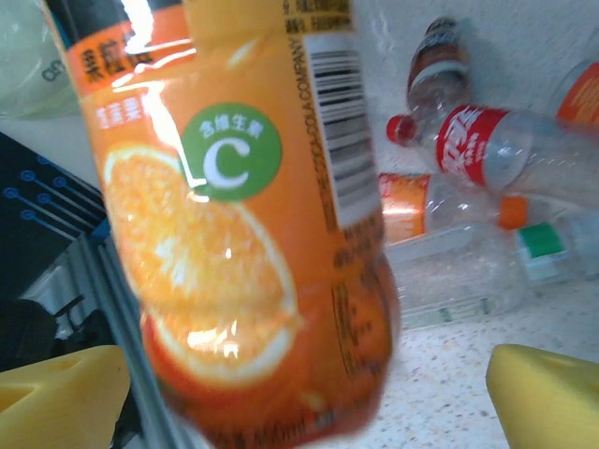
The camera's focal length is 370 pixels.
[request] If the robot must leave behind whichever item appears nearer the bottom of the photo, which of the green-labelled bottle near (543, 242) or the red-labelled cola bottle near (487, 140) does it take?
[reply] The red-labelled cola bottle
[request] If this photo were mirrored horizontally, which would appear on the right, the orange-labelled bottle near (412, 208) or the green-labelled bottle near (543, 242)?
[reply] The orange-labelled bottle
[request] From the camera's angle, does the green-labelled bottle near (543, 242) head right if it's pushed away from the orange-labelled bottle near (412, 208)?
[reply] Yes
